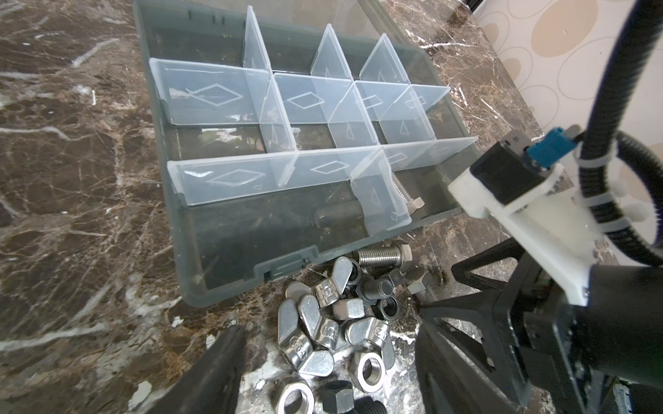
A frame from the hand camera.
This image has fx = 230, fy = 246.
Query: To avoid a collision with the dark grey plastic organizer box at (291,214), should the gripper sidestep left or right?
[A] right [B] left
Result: [A]
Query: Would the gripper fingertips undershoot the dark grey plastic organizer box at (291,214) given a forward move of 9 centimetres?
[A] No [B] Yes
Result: [B]
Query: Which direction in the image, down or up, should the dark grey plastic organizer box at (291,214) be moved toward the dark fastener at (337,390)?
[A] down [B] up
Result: [A]
